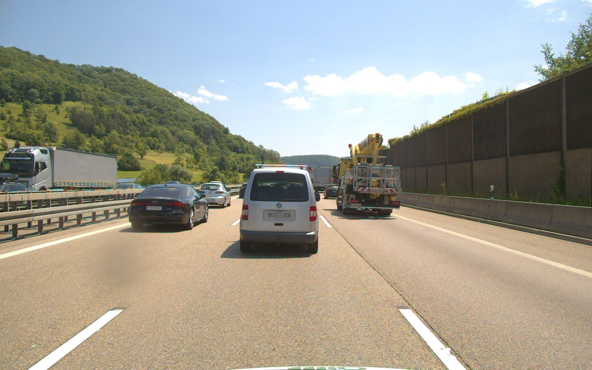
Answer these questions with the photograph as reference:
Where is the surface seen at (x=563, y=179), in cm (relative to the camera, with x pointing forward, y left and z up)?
(1917, -1011, 9)

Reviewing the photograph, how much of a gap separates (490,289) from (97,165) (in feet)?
149

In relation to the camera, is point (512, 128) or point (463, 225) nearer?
point (463, 225)

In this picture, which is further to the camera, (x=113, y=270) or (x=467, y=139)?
(x=467, y=139)

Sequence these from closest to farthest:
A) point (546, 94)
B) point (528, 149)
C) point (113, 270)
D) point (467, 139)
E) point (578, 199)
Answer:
point (113, 270) < point (578, 199) < point (546, 94) < point (528, 149) < point (467, 139)

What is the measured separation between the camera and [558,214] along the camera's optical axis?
15923mm

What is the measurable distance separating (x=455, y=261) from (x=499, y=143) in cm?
1695

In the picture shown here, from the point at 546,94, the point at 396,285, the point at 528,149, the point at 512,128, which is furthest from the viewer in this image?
the point at 512,128

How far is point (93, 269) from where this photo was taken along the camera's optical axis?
8.64 meters

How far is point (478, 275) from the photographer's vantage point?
8387mm

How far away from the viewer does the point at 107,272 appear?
8.39 meters

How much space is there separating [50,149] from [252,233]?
35.2m

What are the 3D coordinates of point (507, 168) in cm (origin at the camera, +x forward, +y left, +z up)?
(2422, -1006, 64)

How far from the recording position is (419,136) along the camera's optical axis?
136ft

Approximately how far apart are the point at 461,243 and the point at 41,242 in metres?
10.7

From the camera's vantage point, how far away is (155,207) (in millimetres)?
14753

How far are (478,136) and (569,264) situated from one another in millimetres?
19147

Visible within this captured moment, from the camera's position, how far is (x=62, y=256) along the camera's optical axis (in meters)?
9.97

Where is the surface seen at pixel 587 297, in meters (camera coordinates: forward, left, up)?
(6.85, -3.95, -1.52)

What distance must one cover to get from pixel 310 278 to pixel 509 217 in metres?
13.8

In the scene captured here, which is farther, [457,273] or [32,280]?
[457,273]

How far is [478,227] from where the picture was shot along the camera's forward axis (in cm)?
1828

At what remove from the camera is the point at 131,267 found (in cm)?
896
